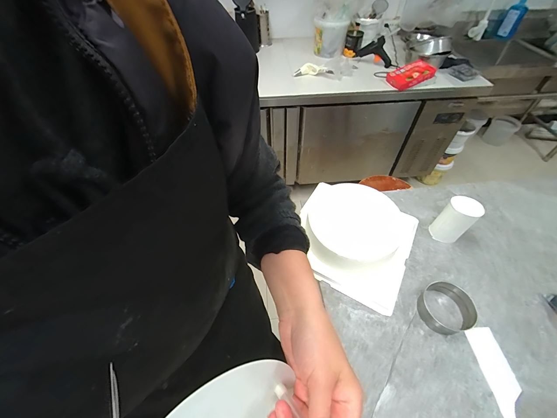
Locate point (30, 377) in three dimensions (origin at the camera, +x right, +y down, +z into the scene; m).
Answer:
(-0.140, 0.095, 0.141)

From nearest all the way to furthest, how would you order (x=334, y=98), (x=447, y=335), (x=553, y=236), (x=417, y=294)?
(x=447, y=335), (x=417, y=294), (x=553, y=236), (x=334, y=98)

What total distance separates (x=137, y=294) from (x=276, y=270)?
0.160 metres

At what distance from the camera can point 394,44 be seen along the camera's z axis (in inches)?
63.18

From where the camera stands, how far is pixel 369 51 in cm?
145.5

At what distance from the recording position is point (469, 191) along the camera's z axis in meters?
0.850

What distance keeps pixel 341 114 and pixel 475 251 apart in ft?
3.264

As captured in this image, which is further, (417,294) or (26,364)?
(417,294)

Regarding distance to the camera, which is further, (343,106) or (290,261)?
(343,106)

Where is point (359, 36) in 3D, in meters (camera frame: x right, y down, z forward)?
(0.465, -0.989, 1.430)

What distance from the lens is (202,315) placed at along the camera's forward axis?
0.248m

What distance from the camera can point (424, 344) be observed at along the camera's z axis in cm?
56.2

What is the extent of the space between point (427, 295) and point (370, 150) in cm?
110.3

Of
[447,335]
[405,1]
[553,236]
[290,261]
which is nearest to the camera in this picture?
[290,261]

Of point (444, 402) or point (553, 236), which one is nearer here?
point (444, 402)

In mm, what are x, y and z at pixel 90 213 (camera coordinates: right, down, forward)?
(-88, 2, 117)

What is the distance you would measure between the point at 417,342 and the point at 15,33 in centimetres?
73.5

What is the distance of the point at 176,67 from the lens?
0.159 m

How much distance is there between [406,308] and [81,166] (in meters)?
0.689

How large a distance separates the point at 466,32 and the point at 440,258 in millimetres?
2141

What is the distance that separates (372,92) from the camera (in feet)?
4.176

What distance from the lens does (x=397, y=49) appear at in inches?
60.82

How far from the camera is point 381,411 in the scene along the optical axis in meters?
0.488
